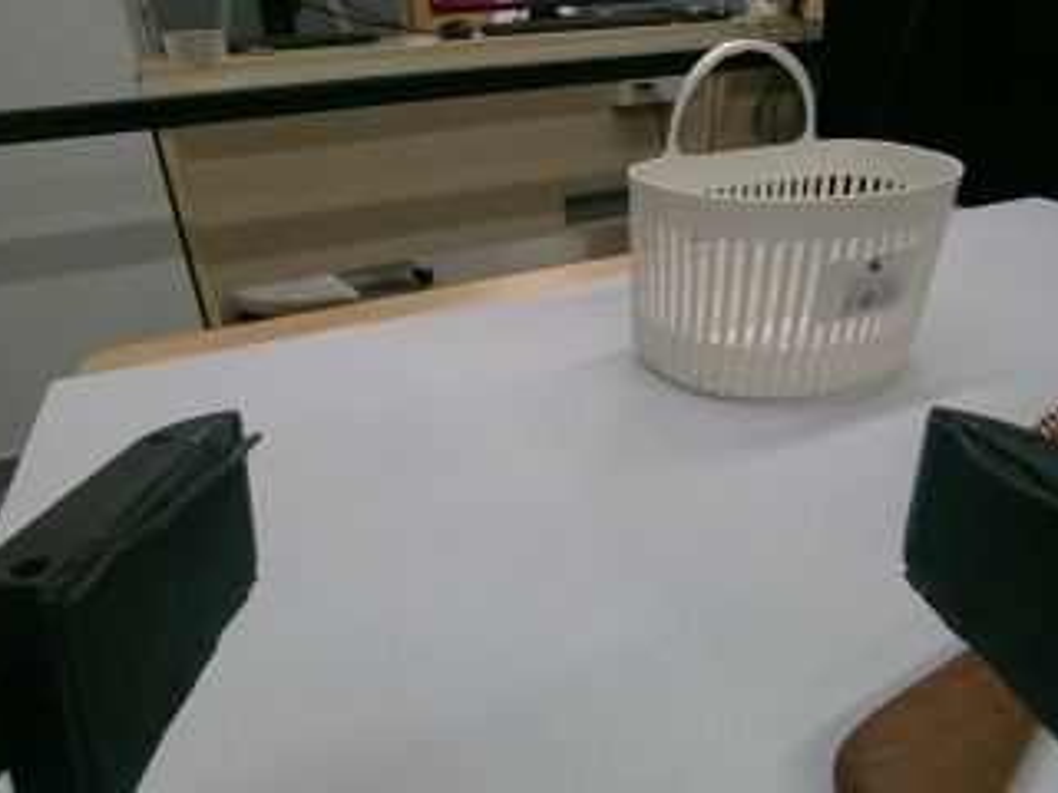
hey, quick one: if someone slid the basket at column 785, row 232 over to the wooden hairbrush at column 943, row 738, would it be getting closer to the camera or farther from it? closer
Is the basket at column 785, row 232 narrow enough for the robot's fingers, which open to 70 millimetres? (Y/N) N
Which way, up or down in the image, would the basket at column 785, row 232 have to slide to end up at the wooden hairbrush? down
